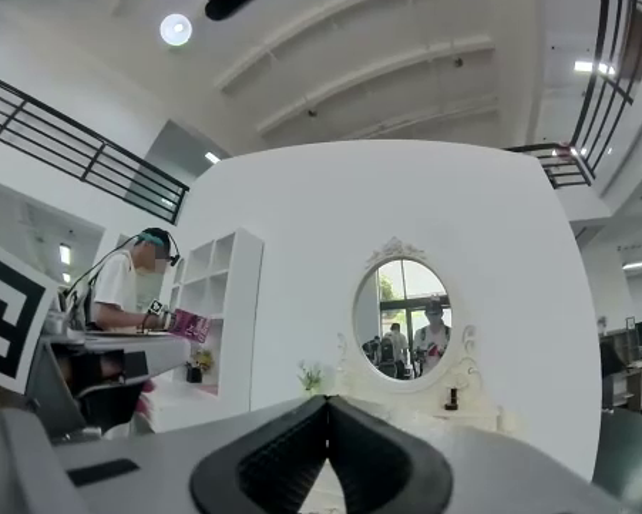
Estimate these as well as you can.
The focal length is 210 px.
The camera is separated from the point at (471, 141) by 3.73 m.
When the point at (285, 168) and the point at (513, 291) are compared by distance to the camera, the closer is the point at (513, 291).
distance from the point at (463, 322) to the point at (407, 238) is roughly 0.48 m
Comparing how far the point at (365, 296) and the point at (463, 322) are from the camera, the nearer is the point at (463, 322).
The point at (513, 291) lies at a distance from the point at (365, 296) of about 0.67 m.
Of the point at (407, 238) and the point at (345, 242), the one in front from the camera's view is the point at (407, 238).
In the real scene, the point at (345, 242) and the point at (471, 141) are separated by 4.55 m, point to point.
